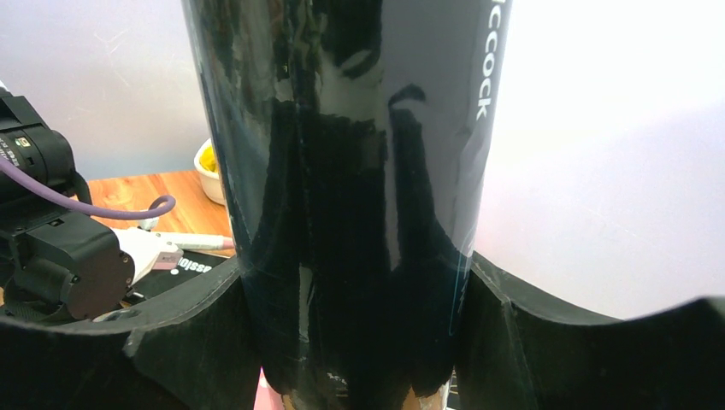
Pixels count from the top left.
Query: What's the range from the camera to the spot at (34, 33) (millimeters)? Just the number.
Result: 582
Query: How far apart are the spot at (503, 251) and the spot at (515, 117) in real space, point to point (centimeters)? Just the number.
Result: 26.0
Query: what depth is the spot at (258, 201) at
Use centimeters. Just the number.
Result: 7.2
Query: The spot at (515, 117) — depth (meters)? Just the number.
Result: 0.675
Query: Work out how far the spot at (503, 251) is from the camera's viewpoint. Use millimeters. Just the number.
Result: 725
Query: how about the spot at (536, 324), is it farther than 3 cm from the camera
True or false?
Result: true
